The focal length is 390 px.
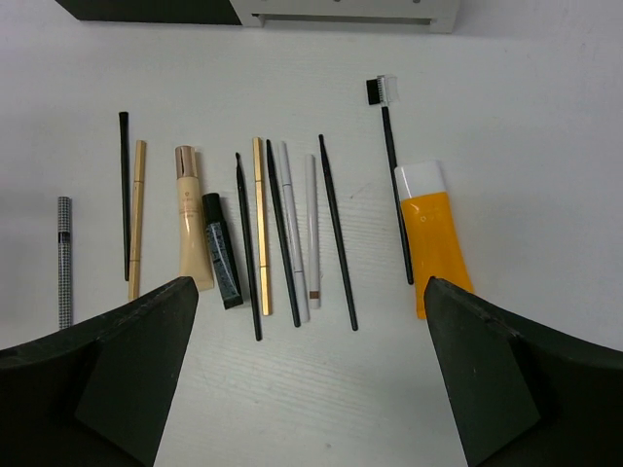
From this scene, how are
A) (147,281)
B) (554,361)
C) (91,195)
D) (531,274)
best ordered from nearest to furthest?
(554,361) → (531,274) → (147,281) → (91,195)

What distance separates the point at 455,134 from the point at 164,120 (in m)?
0.26

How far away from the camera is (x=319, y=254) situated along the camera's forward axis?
313 mm

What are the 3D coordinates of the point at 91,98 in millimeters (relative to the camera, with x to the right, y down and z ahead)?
(-216, -133, 380)

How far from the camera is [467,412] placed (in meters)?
0.11

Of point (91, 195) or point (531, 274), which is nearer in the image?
point (531, 274)

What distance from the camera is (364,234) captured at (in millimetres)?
308

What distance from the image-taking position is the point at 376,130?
0.32 metres

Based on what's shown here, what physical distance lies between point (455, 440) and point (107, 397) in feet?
0.88

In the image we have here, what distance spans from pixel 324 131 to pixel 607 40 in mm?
228

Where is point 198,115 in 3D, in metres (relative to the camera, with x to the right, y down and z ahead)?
(-0.102, -0.108, 0.353)

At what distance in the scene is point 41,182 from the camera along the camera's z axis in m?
0.38

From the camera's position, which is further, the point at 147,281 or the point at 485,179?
the point at 147,281

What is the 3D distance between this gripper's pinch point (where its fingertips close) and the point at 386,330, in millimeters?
167

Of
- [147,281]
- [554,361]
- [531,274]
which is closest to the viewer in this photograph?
[554,361]

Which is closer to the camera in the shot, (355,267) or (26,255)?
(355,267)

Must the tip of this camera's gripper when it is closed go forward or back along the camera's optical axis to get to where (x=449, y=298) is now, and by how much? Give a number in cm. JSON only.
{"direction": "back", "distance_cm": 2.7}

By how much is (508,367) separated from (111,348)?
91mm

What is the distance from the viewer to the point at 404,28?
0.33 metres

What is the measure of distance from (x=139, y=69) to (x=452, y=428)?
417mm

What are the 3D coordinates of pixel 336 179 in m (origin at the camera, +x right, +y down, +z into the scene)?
(0.023, -0.044, 0.319)

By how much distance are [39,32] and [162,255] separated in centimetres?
29.0

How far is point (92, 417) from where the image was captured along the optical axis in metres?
0.08

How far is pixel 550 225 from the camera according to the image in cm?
28.2

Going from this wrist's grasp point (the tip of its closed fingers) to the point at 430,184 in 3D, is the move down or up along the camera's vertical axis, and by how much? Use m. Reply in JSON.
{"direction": "up", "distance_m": 0.056}

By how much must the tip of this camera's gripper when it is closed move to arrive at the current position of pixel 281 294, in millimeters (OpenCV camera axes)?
(-22, 30, 166)

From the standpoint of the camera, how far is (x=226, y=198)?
0.34 meters
